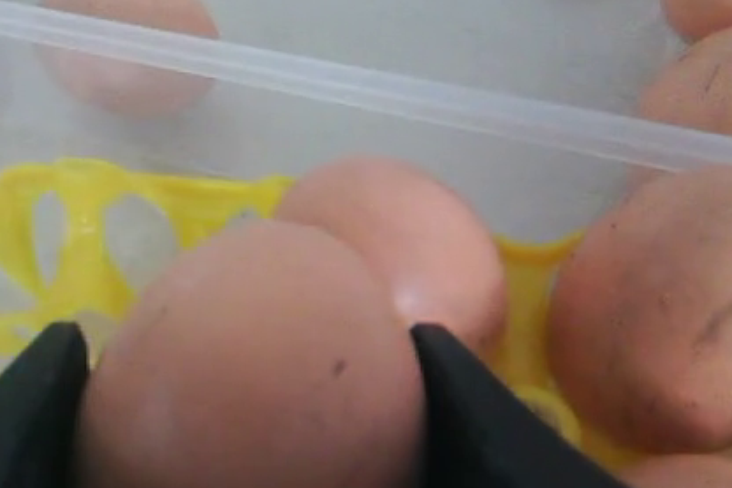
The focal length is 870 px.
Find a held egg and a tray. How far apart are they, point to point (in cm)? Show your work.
Held egg: at (403, 240), depth ≈ 14.7 cm
Tray: at (9, 298), depth ≈ 19.3 cm
Difference in the image plane ≈ 8.1 cm
Depth difference = 19.3 - 14.7 = 4.6 cm
Straight-line distance = √(difference in the image plane² + depth difference²) = √(8.1² + 4.6²) = 9.3 cm
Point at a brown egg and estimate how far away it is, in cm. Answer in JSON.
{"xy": [250, 421], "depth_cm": 8.7}
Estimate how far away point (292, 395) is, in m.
0.089
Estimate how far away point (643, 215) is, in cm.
14.3
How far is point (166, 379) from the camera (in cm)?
9.2
